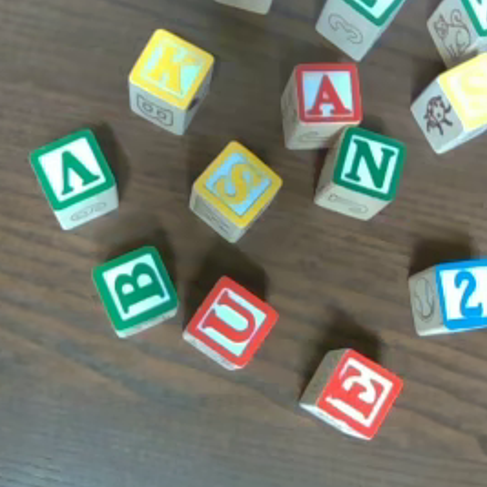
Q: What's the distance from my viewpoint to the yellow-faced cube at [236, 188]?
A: Depth: 26.3 cm.
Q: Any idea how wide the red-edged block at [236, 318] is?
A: Just about 3.0 cm.
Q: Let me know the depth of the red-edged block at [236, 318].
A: Depth: 25.6 cm.
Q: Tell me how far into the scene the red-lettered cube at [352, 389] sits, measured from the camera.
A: I'd estimate 25.5 cm.
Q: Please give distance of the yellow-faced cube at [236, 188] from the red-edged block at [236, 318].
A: Somewhere around 5.8 cm.
